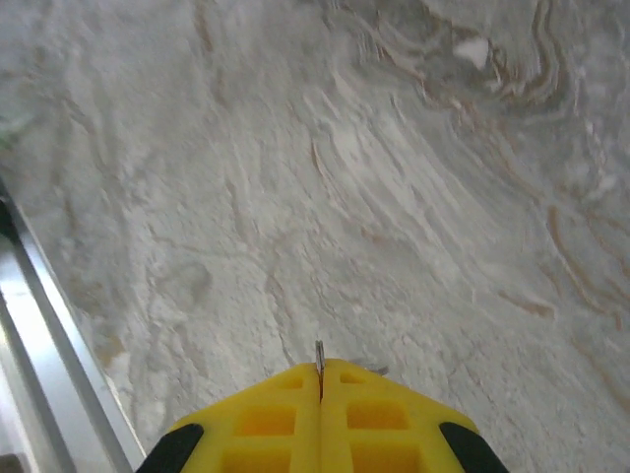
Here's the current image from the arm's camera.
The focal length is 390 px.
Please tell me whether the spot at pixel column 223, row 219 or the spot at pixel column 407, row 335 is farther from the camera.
The spot at pixel column 223, row 219 is further.
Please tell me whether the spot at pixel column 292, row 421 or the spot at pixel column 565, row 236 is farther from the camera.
The spot at pixel column 565, row 236 is further.
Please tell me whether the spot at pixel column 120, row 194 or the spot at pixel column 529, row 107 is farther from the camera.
The spot at pixel column 120, row 194 is further.
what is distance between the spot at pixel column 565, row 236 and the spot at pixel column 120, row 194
About 0.271 meters apart.
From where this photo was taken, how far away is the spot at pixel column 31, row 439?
About 0.227 meters.
